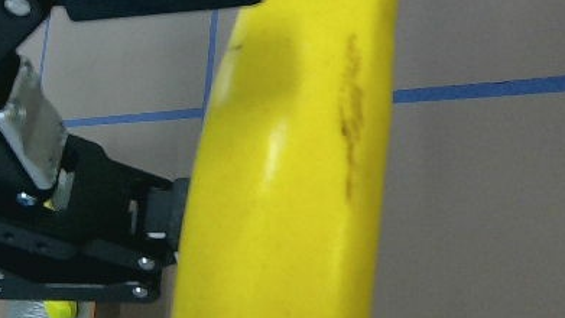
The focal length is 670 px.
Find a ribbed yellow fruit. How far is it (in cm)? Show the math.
Pixel: (282, 214)
Edge pixels: (197, 157), (383, 176)
Apparent span = sqrt((383 - 197)**2 + (176 - 157)**2) = 187 px
Physical span ~ 3.7 cm
Depth = focal length * physical span / apparent span = 670 * 3.7 / 187 = 13.3 cm
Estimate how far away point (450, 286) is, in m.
0.44
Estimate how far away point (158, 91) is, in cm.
74.4
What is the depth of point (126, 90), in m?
0.80
